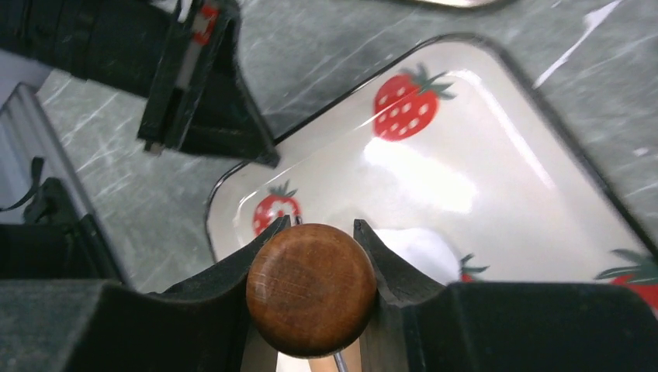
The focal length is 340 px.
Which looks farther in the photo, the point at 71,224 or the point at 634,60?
the point at 71,224

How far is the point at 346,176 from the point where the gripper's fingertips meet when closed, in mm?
116

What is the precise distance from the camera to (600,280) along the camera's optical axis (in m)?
0.188

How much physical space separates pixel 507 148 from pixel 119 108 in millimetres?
412

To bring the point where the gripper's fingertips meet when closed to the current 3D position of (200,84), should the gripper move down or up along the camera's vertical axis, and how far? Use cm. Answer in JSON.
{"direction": "up", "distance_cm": 7.8}

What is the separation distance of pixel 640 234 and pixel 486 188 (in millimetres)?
80

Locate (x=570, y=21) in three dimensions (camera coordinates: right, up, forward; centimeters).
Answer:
(15.5, 10.8, 21.9)

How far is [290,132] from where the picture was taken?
273 millimetres

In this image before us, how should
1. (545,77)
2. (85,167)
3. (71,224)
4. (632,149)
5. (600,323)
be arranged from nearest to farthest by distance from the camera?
(600,323), (632,149), (545,77), (71,224), (85,167)

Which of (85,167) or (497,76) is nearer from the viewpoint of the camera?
(497,76)

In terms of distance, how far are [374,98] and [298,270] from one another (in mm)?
203

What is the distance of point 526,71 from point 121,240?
404 millimetres

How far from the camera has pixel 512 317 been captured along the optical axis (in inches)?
1.25

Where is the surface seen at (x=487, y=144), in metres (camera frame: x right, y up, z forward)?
(0.102, 0.027, 0.224)

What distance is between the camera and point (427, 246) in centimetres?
22.8

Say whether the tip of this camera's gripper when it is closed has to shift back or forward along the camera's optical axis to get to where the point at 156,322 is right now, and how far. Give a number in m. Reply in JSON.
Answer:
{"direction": "back", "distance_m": 0.118}

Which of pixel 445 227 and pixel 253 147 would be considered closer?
pixel 445 227

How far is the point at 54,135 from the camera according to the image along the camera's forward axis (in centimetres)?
44.2

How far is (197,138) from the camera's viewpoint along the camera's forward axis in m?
0.234

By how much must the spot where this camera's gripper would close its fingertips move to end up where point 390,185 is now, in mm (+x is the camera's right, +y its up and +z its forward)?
(46, 18, 98)

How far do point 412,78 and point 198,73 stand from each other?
0.147 metres

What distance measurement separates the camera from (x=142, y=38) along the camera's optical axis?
0.183 m

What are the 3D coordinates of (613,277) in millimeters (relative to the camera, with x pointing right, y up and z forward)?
(155, -51, 185)

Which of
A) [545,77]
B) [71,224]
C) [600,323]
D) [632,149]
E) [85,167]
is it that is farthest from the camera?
[85,167]

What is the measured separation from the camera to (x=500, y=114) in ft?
0.728

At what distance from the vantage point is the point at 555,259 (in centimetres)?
19.9

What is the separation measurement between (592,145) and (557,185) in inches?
1.33
